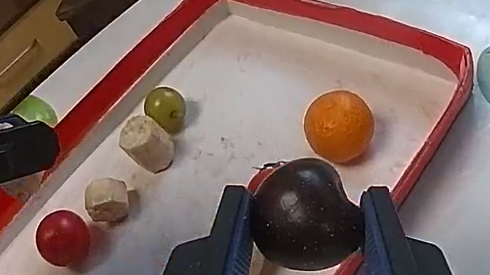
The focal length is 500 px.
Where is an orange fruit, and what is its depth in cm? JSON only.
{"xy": [340, 120], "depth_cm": 23.6}
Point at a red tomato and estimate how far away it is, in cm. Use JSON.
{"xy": [60, 233], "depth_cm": 23.8}
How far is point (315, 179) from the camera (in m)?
0.117
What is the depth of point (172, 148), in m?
0.285
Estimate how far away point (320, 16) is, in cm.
30.7
